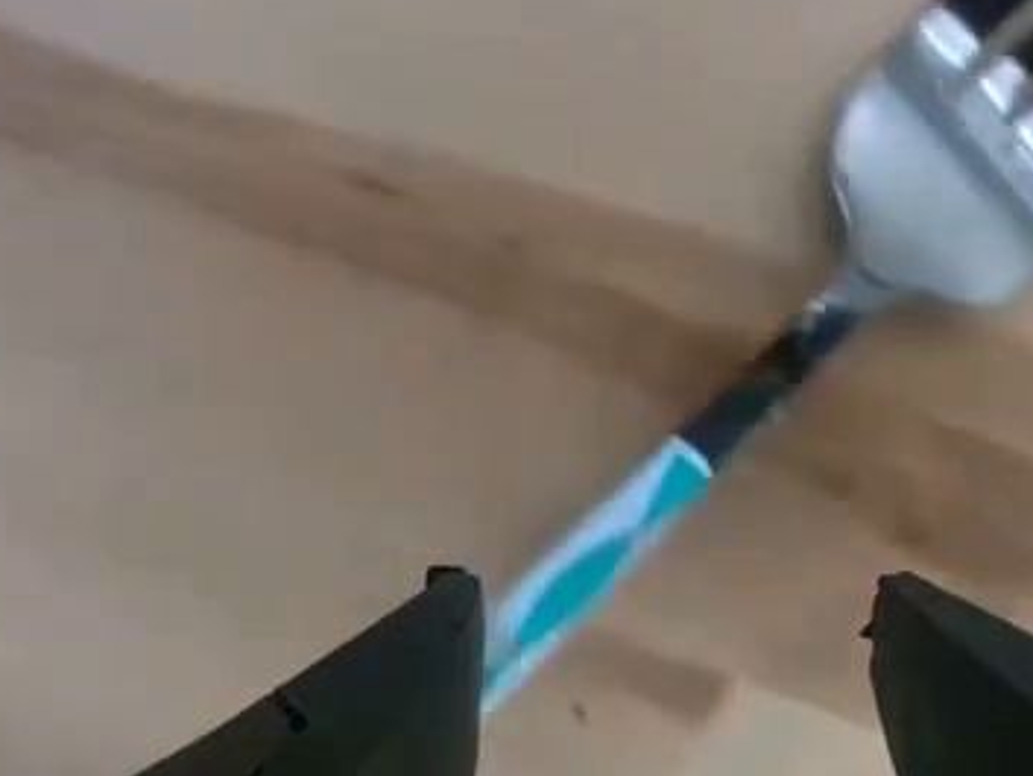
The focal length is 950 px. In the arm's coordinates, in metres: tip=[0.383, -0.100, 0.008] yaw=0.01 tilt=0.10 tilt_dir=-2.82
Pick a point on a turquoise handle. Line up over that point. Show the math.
Turquoise handle: at (566, 587)
Going straight down, the gripper lands at: (702, 544)
Error right in the image ~ -0.017 m
Error up in the image ~ -0.003 m
Image right, in the arm's axes = (cos(yaw), sin(yaw)) = (cos(0.01), sin(0.01)) = (1.000, 0.010)
Image up, in the arm's axes = (-sin(yaw), cos(yaw)) = (-0.010, 1.000)
Move = error right * image right + error up * image up = -0.017 * (1.000, 0.010) + (-0.003) * (-0.010, 1.000) = (-0.017, -0.003) m
New position = tip + move = (0.383, -0.100) + (-0.017, -0.003) = (0.366, -0.103) m
Distance to move = sqrt((-0.017)**2 + (-0.003)**2) = 0.017 m
Lined up already (within 0.02 m)? 0.017 < 0.02, so yes
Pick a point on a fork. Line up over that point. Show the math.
Fork: at (996, 139)
Going straight down, the gripper lands at: (702, 544)
Error right in the image ~ 0.031 m
Error up in the image ~ 0.052 m
Image right, in the arm's axes = (cos(yaw), sin(yaw)) = (cos(0.01), sin(0.01)) = (1.000, 0.010)
Image up, in the arm's axes = (-sin(yaw), cos(yaw)) = (-0.010, 1.000)
Move = error right * image right + error up * image up = 0.031 * (1.000, 0.010) + 0.052 * (-0.010, 1.000) = (0.030, 0.052) m
New position = tip + move = (0.383, -0.100) + (0.030, 0.052) = (0.413, -0.048) m
Distance to move = sqrt(0.030**2 + 0.052**2) = 0.060 m
Lined up already (within 0.02 m)? 0.060 >= 0.02, so no
